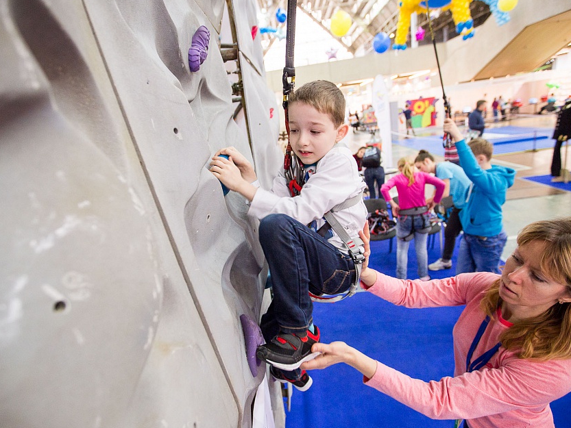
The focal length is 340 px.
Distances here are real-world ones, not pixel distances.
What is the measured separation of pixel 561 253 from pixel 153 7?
1363mm

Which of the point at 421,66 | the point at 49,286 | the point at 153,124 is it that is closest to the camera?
the point at 49,286

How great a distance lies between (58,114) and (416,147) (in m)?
12.3

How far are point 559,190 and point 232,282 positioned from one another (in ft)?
23.3

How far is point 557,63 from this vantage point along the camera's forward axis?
37.9 feet

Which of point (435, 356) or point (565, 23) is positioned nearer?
point (435, 356)

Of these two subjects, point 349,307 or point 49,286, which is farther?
point 349,307

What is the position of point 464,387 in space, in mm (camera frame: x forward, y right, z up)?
(1164, 595, -583)

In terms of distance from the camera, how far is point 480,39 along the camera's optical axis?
43.6ft

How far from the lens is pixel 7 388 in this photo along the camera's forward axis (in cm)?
33

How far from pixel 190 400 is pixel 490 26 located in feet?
52.0

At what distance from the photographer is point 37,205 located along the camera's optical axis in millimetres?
378

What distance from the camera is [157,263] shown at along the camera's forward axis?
0.51 m

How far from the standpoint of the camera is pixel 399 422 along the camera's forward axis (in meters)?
2.17

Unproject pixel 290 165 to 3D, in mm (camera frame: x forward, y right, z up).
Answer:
(1303, 18, 188)

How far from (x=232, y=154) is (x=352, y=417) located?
6.65ft

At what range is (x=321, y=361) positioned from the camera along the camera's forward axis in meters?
1.14

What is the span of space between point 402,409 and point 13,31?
2.64m

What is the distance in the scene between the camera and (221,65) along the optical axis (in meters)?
1.19

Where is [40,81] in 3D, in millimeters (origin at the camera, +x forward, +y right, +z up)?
(392, -298, 161)

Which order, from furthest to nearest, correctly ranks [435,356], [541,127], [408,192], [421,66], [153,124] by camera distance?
1. [421,66]
2. [541,127]
3. [408,192]
4. [435,356]
5. [153,124]

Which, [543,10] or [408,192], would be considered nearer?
[408,192]

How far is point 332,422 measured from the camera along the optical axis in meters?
2.20
